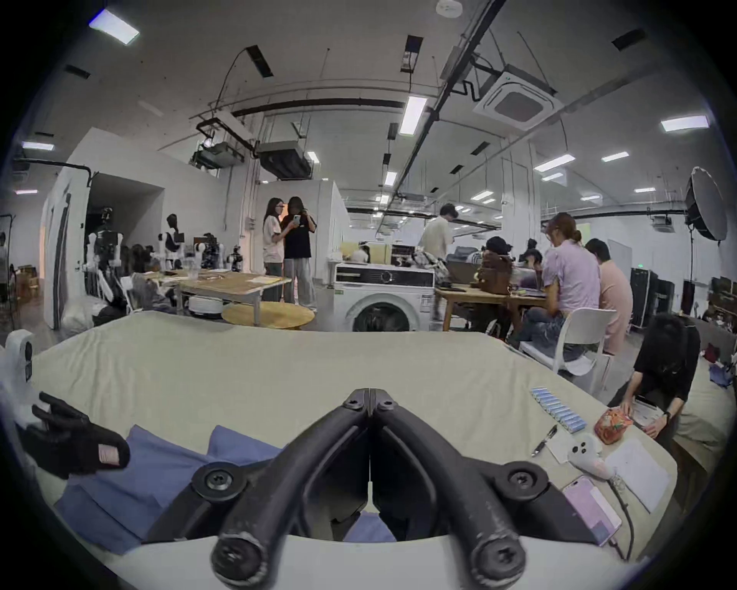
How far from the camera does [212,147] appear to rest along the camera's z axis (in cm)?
348.8

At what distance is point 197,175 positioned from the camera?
3.769 m

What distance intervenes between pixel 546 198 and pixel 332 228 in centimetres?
709.0

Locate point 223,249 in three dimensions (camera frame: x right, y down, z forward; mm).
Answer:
(-2176, -684, 2791)

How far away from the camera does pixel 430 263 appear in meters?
1.494

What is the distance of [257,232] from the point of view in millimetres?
5692

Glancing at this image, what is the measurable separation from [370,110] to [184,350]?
681.0 centimetres

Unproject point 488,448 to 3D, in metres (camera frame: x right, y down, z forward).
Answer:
(0.225, 0.287, 0.303)

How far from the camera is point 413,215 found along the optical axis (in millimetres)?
7621

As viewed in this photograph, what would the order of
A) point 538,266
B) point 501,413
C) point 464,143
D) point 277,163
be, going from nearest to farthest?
1. point 501,413
2. point 538,266
3. point 277,163
4. point 464,143

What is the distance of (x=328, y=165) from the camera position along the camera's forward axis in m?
7.265

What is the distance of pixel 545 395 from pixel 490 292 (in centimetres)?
92.9

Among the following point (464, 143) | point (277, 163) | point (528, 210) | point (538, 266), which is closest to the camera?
point (538, 266)

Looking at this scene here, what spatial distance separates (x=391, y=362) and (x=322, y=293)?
176.91 inches

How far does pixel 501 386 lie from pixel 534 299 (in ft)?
3.467

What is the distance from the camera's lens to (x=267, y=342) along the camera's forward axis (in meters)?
0.772

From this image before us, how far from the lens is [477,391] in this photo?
50.1 cm

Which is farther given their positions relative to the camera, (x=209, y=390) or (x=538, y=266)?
(x=538, y=266)

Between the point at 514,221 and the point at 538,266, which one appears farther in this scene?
the point at 514,221

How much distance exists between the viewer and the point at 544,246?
5069 millimetres

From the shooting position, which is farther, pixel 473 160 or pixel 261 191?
pixel 473 160

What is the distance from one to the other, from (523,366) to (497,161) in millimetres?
7496

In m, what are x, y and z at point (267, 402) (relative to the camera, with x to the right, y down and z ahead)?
(-0.227, 0.241, 0.420)
